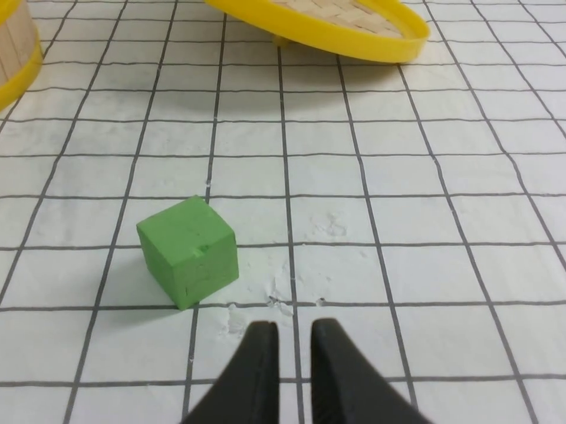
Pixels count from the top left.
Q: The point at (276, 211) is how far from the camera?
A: 30.9 cm
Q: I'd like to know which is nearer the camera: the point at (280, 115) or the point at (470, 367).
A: the point at (470, 367)
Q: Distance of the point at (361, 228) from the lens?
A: 30.0 cm
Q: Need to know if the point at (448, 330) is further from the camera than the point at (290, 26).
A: no
